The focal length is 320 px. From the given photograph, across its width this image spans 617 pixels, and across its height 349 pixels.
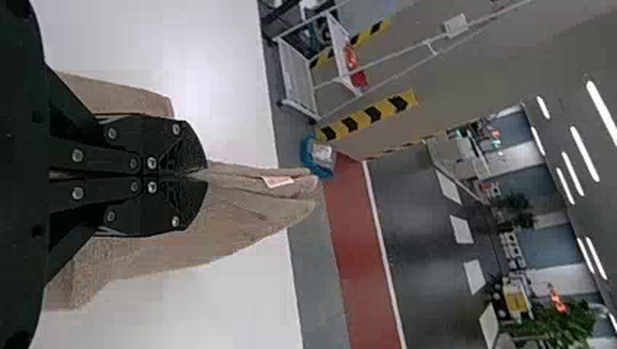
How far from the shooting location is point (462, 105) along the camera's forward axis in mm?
2281

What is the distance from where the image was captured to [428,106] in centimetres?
220.4

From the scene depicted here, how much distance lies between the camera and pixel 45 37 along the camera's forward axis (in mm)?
323

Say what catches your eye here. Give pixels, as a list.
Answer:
- small white label [277,181]

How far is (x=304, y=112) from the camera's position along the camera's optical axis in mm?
2335

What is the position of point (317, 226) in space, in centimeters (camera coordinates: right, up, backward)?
(3.3, -37.4, -223.0)

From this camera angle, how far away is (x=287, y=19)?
103.24 inches

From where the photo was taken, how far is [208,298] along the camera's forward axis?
38.6 centimetres

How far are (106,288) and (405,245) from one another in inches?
139.54

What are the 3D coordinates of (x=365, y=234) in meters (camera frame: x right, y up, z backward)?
(0.471, -0.552, -2.825)

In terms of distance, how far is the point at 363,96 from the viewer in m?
2.295

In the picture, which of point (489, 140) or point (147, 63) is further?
point (489, 140)

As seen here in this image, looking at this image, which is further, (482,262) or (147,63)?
(482,262)

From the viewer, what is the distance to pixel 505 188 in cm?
1181.3

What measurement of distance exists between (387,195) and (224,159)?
324.2 cm

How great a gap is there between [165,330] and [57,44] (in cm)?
32.3

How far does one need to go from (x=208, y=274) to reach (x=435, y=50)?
2124mm

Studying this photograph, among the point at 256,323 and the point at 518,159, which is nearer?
the point at 256,323
